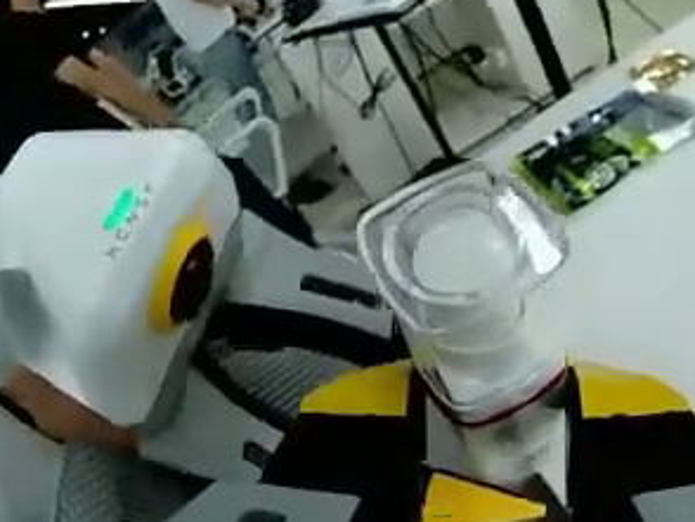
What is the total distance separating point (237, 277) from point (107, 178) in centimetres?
6.8

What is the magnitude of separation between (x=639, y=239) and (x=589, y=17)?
2.738 meters

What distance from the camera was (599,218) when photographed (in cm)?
31.2

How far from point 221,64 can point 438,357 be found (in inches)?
91.09

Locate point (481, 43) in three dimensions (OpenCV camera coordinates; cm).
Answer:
(55.1, -93.0, 193.7)

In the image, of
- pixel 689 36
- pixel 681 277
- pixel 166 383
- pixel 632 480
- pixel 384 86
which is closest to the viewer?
pixel 632 480

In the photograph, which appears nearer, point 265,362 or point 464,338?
point 464,338

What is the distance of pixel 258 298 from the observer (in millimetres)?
162

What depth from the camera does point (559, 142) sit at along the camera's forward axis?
0.398 metres

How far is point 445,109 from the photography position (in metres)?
2.264

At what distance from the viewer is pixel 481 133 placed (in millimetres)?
1976

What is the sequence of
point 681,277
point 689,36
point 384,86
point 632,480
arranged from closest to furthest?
point 632,480, point 681,277, point 689,36, point 384,86

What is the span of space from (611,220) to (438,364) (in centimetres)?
26.7

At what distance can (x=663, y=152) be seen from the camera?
314 mm

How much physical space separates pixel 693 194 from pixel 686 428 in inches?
10.78

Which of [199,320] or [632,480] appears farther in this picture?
[199,320]

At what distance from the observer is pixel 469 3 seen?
178.0 centimetres

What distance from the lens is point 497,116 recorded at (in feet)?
6.512

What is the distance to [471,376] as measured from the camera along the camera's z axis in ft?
0.306

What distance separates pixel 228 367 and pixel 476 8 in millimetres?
1988

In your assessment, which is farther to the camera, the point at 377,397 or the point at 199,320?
the point at 199,320

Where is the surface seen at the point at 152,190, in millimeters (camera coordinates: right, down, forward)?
(-41, -12, 99)

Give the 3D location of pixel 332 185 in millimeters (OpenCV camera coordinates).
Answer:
(-78, -368, 2462)
